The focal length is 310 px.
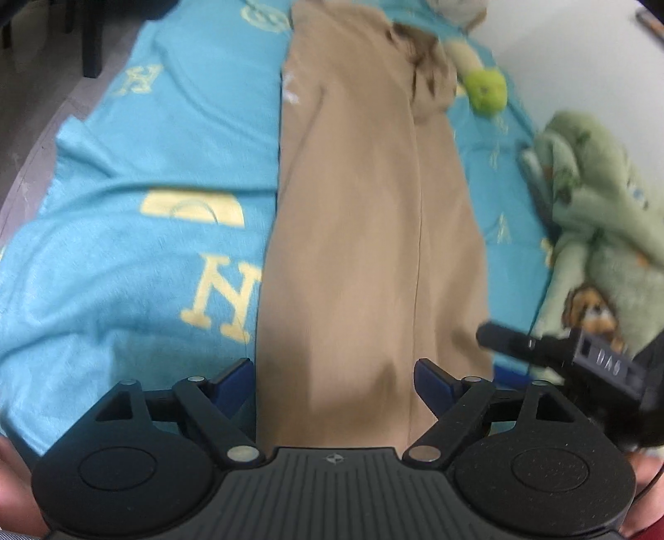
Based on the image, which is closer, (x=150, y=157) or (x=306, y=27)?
(x=150, y=157)

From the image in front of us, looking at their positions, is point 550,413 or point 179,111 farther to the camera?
point 179,111

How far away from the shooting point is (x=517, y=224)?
423 mm

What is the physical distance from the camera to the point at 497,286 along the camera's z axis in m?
0.329

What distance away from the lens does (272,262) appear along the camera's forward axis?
18.5 cm

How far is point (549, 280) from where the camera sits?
1.474 feet

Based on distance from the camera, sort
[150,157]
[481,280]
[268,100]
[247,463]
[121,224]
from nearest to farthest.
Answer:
[247,463] → [121,224] → [150,157] → [268,100] → [481,280]

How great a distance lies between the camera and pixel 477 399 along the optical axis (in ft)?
0.266

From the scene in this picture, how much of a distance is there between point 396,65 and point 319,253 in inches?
12.66

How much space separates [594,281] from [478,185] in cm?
29.9

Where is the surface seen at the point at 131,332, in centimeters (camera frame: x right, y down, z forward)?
(-10.9, 2.4, 13.7)

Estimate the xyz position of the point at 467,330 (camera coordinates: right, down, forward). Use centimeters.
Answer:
(12.1, 4.0, 26.2)

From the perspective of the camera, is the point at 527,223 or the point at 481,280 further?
the point at 527,223

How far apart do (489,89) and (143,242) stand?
67.9 centimetres

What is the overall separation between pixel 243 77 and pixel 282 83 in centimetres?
3.9

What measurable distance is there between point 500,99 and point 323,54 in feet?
1.547

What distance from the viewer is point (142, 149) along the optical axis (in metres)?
0.173

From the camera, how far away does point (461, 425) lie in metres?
0.068

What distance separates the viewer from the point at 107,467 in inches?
1.67

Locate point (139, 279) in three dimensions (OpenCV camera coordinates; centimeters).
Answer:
(-10.8, -0.4, 14.5)

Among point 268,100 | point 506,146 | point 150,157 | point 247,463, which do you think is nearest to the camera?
point 247,463

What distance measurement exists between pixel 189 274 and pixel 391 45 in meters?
0.413

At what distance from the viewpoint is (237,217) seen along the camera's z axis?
19.2cm
